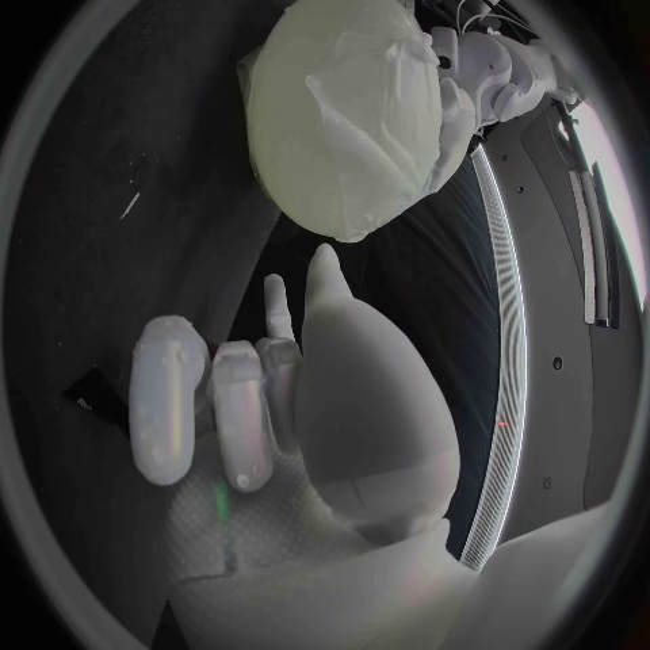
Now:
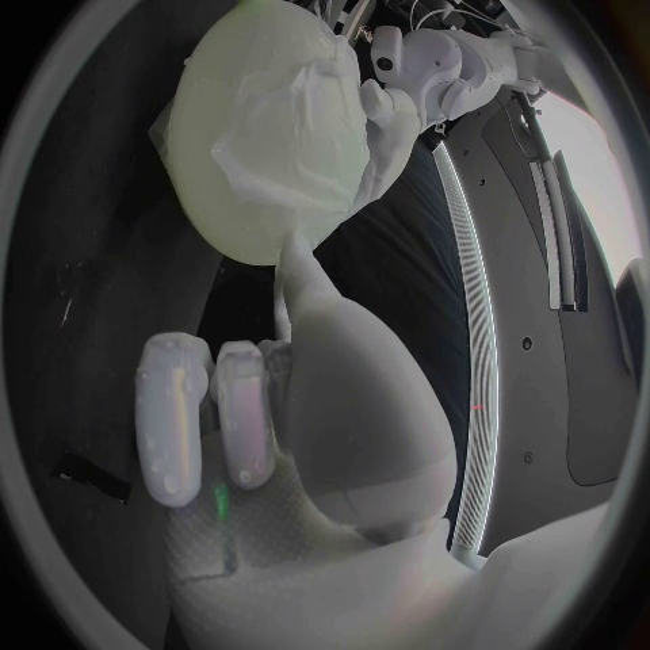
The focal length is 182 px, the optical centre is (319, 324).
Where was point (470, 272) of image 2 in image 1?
[505, 281]
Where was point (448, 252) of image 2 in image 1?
[484, 257]
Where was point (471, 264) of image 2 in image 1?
[507, 273]
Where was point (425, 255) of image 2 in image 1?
[461, 258]
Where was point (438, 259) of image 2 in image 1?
[473, 264]
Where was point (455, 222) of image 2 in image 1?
[492, 229]
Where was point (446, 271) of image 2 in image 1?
[481, 277]
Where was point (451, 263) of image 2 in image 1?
[486, 269]
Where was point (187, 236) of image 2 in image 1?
[249, 193]
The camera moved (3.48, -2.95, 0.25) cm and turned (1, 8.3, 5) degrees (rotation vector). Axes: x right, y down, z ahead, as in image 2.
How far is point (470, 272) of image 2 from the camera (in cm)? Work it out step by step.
Match in image 1: (505, 281)
Lens distortion: too large to triangulate
Depth by eye ≈ 124.9 cm
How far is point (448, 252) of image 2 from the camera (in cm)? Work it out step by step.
Match in image 1: (484, 257)
Lens distortion: too large to triangulate
Depth by eye ≈ 127.8 cm
